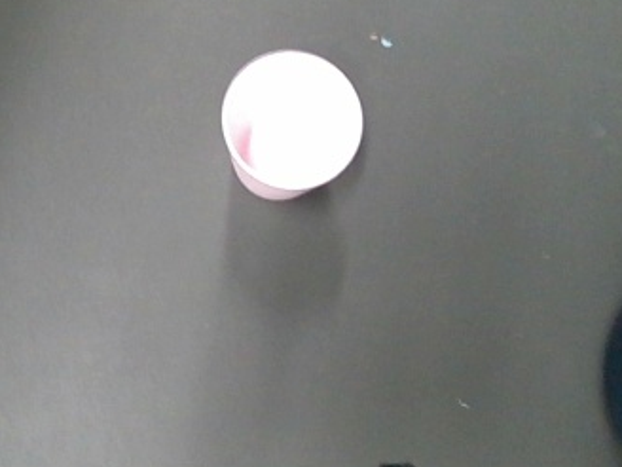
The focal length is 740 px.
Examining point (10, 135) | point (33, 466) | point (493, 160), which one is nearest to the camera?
point (33, 466)

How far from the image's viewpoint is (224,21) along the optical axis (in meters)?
0.486

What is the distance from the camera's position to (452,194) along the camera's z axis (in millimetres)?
492

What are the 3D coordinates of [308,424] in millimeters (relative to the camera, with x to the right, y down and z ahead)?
(-2, 117, 454)

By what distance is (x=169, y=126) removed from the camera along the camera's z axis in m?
0.469

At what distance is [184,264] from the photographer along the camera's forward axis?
1.500ft

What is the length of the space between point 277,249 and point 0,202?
0.178 meters

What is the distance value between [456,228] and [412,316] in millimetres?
64

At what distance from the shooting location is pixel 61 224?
0.449 m

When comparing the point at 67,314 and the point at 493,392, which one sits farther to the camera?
the point at 493,392

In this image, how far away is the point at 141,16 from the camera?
47.8cm

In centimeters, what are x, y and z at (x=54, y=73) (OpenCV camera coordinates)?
(-16.7, -10.5, 46.3)

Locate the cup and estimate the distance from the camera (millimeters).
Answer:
(292, 120), 434 millimeters

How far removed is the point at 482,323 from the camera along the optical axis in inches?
18.94

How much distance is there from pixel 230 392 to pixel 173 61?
0.708 feet

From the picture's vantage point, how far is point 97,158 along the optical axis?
18.05 inches

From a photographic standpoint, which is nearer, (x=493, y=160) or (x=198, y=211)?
(x=198, y=211)

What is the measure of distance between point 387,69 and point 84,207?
21.9 centimetres
